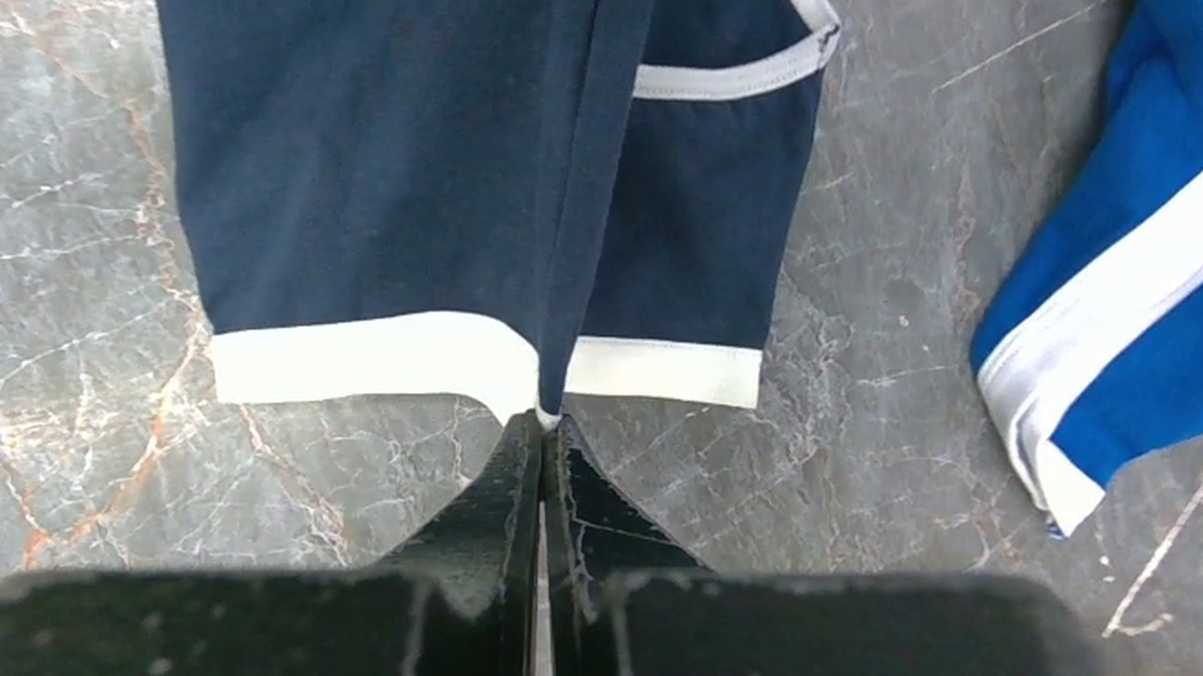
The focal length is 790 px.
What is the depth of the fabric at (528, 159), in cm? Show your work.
Actual span ≈ 16.8 cm
Edges: (177, 159), (806, 159)
Apparent span = 806 - 177 = 629 px
Depth = focal length × actual span / apparent span = 790 × 16.8 / 629 = 21.1 cm
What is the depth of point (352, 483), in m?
0.225
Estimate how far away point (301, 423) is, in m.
0.221
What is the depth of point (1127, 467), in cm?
25.7
